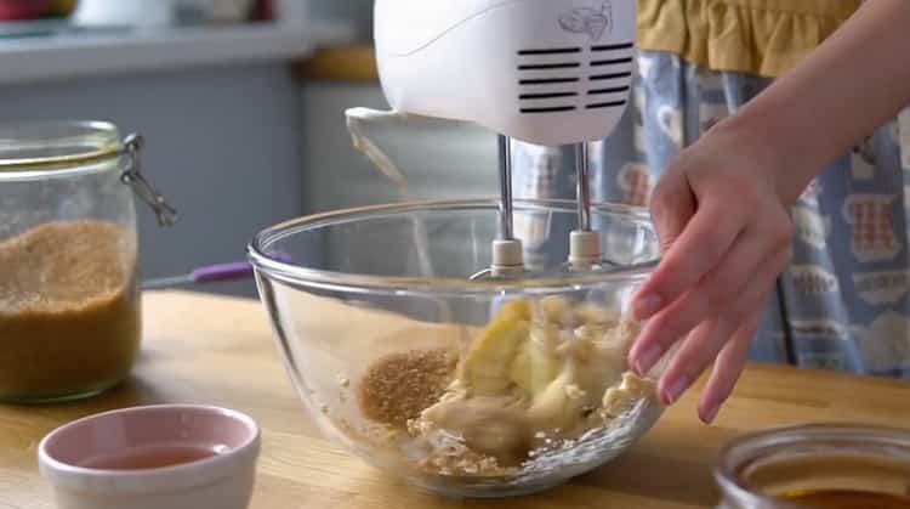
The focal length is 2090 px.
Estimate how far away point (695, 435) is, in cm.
115.4
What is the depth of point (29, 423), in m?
1.220
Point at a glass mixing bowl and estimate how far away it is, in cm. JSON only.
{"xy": [464, 339], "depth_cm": 105.6}
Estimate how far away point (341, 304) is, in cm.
106.0
